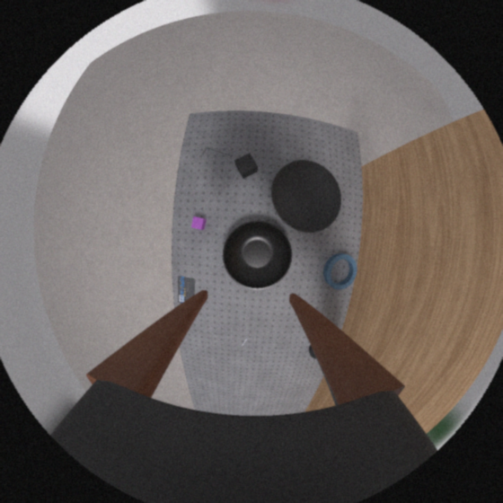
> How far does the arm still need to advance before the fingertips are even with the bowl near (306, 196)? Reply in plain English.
About 28.5 cm, forward only.
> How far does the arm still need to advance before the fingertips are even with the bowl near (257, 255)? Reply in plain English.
About 28.4 cm, forward only.
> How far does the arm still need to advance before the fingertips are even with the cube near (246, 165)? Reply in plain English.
About 24.8 cm, forward only.
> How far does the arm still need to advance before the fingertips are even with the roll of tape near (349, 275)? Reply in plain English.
About 27.4 cm, forward only.
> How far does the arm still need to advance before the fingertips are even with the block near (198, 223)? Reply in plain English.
About 26.2 cm, forward only.
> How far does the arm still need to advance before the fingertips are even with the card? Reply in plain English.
About 28.8 cm, forward only.
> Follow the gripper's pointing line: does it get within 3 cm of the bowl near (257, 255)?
Yes.
